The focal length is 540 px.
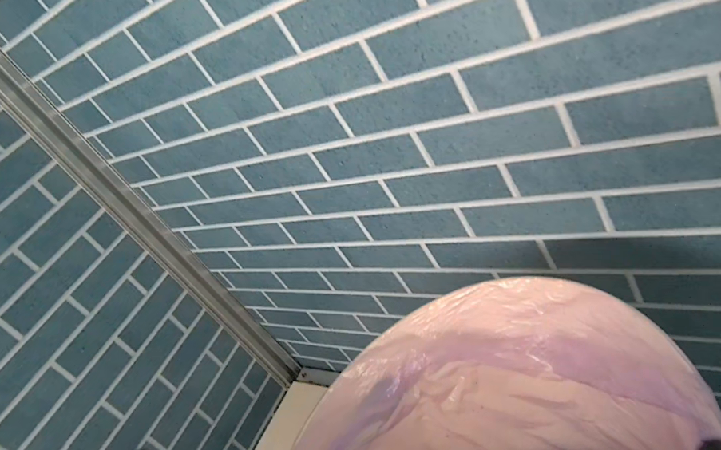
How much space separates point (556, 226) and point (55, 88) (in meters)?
0.600

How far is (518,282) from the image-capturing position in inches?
14.25

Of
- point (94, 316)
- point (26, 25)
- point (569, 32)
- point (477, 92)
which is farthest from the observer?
point (94, 316)

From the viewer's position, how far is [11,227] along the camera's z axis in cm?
70.2

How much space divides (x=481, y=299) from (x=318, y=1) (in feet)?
0.758

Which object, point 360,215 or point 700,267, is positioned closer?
point 700,267

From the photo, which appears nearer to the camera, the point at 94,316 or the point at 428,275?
the point at 428,275

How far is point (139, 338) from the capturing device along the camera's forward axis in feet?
2.645

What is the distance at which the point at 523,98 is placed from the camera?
353mm

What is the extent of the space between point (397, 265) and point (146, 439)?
0.459 metres

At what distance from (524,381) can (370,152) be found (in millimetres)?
216

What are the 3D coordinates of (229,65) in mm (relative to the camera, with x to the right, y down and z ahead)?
(-113, -133, 481)

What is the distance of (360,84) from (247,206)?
28.4 cm

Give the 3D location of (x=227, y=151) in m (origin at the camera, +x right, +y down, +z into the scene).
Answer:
(-0.138, -0.074, 0.592)

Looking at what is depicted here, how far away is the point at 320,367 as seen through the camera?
932 mm

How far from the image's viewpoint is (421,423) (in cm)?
43.3

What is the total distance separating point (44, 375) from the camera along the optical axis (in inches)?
28.61

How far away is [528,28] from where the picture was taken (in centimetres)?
31.3

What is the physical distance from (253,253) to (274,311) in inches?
5.69

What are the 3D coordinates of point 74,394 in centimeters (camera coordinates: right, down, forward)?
(-35.4, 19.5, 75.0)

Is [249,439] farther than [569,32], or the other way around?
[249,439]

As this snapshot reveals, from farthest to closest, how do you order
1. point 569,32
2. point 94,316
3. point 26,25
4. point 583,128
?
point 94,316, point 26,25, point 583,128, point 569,32

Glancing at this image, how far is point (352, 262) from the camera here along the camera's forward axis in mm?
634
